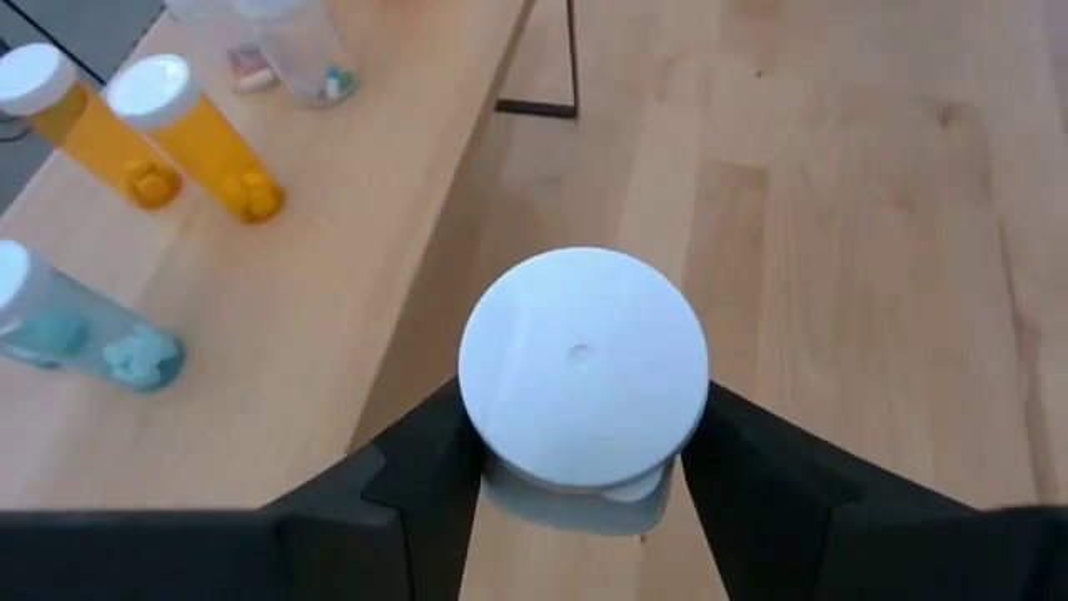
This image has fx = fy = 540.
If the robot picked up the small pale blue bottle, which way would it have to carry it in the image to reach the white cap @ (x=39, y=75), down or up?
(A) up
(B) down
A
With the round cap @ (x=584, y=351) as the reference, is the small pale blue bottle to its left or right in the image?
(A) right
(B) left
B
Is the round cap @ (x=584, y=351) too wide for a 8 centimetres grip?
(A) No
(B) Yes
A
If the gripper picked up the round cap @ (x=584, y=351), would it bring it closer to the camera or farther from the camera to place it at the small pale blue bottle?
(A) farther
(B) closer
A
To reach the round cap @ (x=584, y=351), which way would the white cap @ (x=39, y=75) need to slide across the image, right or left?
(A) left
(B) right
B
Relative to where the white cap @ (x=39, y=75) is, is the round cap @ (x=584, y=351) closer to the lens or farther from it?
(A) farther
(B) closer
B
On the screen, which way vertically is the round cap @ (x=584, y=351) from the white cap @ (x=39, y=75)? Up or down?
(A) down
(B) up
A
